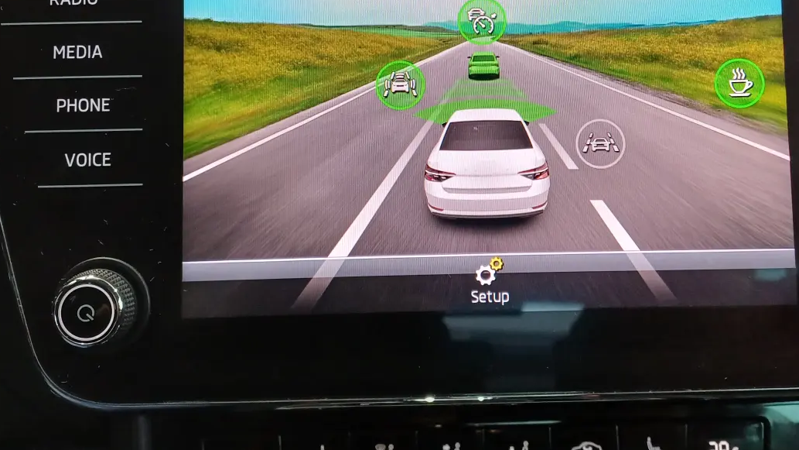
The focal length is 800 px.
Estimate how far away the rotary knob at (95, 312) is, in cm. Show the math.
Opposite edges: (53, 307), (137, 307)
True size: about 2.3 cm
Apparent size = 137 - 53 = 84 px
Distance from the camera = focal length * true size / apparent size = 800 * 2.3 / 84 = 21.9 cm
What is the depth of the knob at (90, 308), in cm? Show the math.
Opposite edges: (53, 308), (137, 308)
True size: about 2.3 cm
Apparent size = 137 - 53 = 84 px
Distance from the camera = focal length * true size / apparent size = 800 * 2.3 / 84 = 21.9 cm
